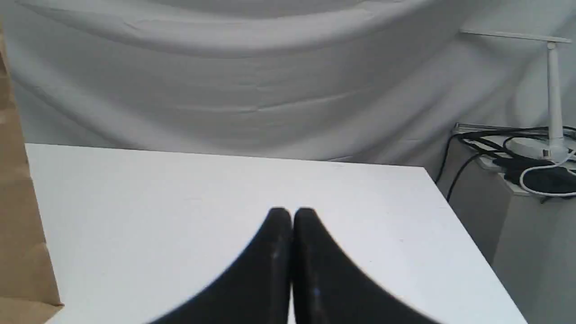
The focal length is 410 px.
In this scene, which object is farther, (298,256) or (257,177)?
(257,177)

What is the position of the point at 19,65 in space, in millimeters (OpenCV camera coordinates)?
(-749, -198, 1130)

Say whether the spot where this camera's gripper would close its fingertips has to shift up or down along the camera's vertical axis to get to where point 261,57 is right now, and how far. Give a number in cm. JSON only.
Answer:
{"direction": "up", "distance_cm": 25.1}

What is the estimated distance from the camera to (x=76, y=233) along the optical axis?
1.587ft

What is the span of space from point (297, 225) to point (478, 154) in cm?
109.5

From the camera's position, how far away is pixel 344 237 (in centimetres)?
50.4

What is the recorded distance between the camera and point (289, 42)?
43.71 inches

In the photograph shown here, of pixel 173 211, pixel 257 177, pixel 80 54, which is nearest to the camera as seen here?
pixel 173 211

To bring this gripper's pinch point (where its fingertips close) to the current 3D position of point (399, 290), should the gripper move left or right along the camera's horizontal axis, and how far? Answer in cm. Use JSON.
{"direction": "right", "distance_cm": 11.1}

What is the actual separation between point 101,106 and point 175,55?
28.0 cm

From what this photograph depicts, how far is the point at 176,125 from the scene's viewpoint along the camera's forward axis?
1.23 meters

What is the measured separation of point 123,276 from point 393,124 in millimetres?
988

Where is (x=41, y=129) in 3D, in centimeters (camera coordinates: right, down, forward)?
(-74.9, -2.6, 122.9)

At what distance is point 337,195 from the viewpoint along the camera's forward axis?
0.60 meters

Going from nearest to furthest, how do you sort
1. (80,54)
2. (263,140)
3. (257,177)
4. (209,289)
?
(209,289), (257,177), (80,54), (263,140)

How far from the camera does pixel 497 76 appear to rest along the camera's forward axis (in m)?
1.22

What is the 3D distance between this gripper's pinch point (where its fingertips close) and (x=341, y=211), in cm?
45.0

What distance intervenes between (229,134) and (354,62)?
435 mm

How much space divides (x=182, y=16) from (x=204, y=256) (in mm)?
783

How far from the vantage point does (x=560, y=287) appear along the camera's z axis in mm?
1034

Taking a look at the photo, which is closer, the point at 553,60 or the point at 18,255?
the point at 18,255

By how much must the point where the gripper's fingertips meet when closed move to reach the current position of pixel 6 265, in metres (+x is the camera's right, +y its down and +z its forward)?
(-0.245, 0.080, 0.231)

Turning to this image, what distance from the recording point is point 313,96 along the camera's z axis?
1.22 m

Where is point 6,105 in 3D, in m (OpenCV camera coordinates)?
(-0.202, -0.023, 0.290)

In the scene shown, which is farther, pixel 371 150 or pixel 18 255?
pixel 371 150

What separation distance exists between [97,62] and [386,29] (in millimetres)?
793

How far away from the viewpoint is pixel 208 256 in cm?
45.9
